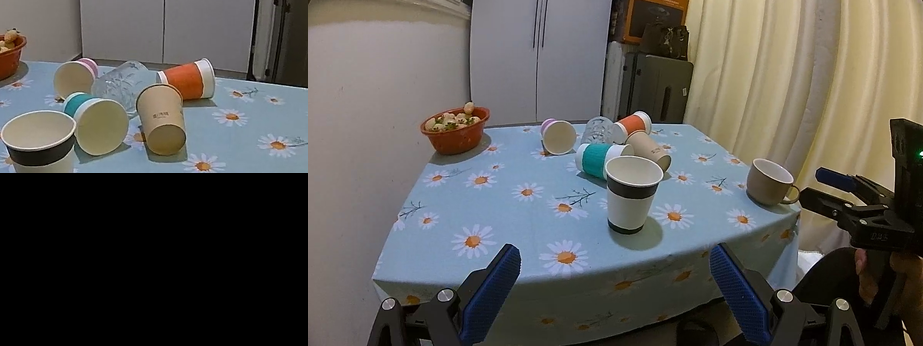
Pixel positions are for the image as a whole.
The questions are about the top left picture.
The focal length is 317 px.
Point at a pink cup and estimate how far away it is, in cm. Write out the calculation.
Location: (74, 77)
Edges: (53, 81), (98, 72)
Size in pixels = sqrt((98 - 53)^2 + (81 - 72)^2) = 46 px
Physical size: about 8.1 cm
Depth = focal length * physical size / size in pixels = 317 * 8.1 / 46 = 55.8 cm
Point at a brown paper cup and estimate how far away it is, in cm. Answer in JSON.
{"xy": [162, 118], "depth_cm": 39.8}
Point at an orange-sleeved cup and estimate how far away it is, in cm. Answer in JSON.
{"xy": [189, 79], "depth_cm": 52.2}
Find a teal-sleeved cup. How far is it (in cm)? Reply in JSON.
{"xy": [95, 118], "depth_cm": 39.7}
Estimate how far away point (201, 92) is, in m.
0.531
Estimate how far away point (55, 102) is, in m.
0.563
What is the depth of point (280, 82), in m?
1.233
